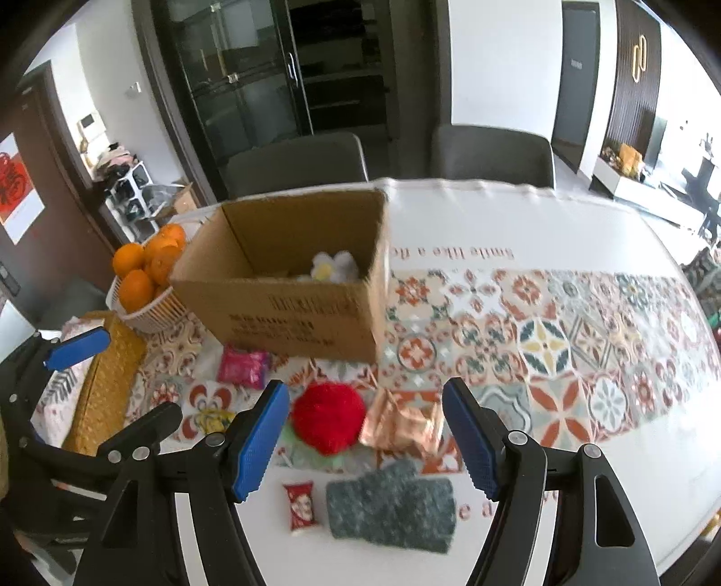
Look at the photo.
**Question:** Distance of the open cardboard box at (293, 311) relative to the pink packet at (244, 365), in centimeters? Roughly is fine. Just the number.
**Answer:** 13

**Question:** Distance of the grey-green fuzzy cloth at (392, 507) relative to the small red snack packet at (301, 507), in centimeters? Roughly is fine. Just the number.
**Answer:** 9

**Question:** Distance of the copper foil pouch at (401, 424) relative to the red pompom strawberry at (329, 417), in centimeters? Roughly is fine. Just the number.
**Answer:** 7

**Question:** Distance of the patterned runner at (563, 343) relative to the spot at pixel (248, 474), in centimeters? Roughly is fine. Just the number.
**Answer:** 40

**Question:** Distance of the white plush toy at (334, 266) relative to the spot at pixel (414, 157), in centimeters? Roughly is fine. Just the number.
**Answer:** 149

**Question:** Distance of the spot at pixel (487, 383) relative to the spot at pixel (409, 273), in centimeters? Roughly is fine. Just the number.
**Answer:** 20

